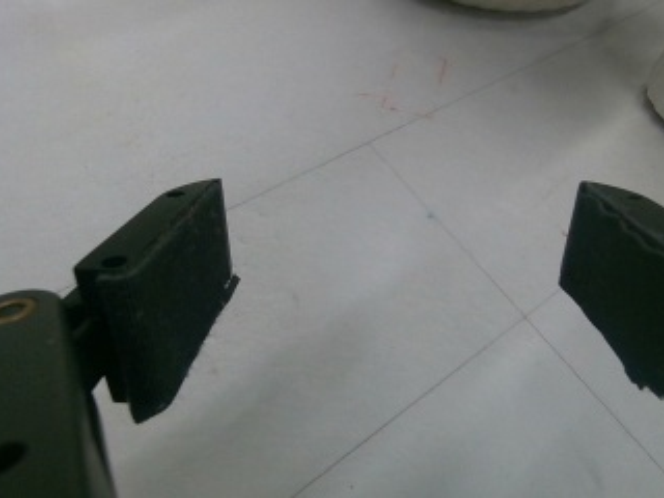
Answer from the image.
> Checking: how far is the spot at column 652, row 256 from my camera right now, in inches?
2.8
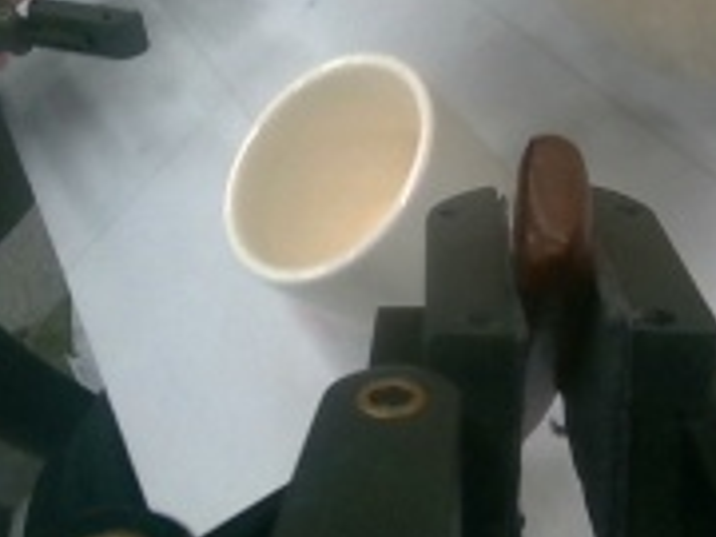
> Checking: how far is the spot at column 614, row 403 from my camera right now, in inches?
3.1
